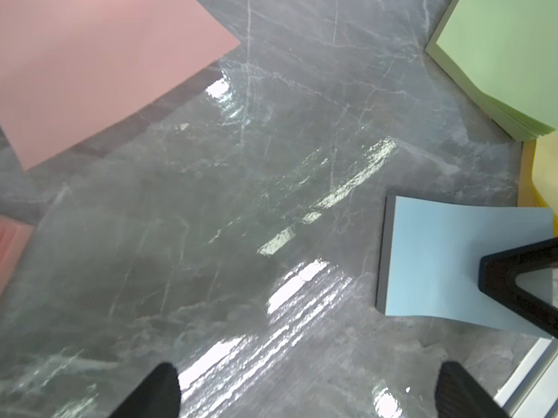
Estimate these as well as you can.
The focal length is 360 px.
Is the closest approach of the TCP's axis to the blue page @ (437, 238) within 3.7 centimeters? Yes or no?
No.

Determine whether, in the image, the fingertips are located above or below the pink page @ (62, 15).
Below.

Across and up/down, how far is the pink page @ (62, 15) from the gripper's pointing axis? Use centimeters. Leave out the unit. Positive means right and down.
-9, -8

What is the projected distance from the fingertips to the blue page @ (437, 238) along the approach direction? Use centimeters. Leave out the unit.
8

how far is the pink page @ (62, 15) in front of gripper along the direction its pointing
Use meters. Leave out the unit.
0.08

